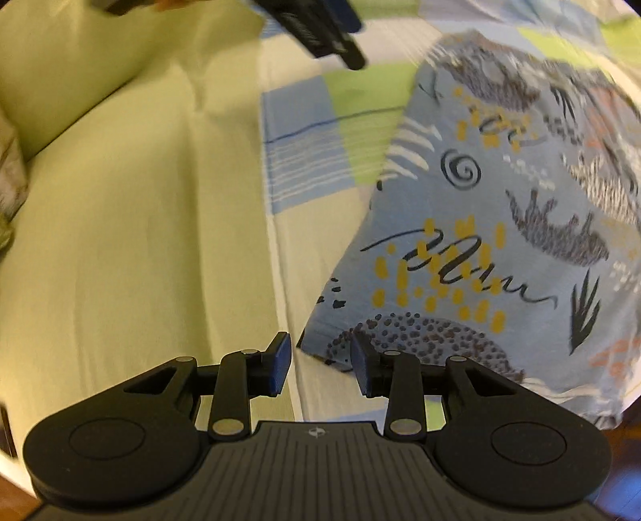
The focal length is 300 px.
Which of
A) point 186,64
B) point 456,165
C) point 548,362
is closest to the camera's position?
point 548,362

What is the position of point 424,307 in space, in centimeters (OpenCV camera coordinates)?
(5.9, 1.8, 16.1)

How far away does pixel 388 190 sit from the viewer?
0.185 m

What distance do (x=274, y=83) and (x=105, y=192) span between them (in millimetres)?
206

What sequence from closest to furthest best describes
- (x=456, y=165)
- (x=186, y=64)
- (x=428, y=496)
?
(x=428, y=496) → (x=456, y=165) → (x=186, y=64)

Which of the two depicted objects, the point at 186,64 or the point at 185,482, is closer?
the point at 185,482

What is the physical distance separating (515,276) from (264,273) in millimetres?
159

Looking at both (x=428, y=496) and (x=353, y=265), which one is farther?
(x=353, y=265)

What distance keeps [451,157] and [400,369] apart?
6.51 inches

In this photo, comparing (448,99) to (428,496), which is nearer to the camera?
(428,496)

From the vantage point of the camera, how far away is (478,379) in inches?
3.07

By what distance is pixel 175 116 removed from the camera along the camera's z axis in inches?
10.67

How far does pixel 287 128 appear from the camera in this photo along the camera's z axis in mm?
220

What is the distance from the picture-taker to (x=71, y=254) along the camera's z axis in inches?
9.01

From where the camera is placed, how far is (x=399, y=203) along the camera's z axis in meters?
0.180

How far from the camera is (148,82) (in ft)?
0.986

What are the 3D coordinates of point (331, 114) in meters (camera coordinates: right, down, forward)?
(0.009, -0.129, 0.217)

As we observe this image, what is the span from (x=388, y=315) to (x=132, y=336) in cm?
18.6

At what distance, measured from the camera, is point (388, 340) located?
0.519 feet

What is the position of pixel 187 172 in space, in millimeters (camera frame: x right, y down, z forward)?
(-118, -93, 239)

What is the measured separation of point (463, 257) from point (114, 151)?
371 mm

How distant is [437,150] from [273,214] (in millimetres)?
126

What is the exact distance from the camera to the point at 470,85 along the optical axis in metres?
0.213
